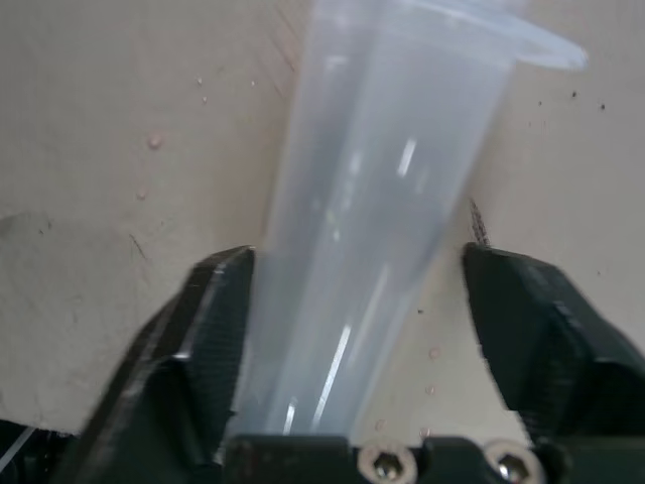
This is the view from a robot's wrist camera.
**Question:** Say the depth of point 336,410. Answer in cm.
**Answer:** 10.5 cm

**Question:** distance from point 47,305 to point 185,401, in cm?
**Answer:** 7.7 cm

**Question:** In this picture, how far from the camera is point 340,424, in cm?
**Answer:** 10.7 cm

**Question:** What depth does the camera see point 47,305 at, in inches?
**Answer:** 4.6 in

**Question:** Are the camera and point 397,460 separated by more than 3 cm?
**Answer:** Yep

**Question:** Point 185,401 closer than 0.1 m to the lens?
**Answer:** Yep

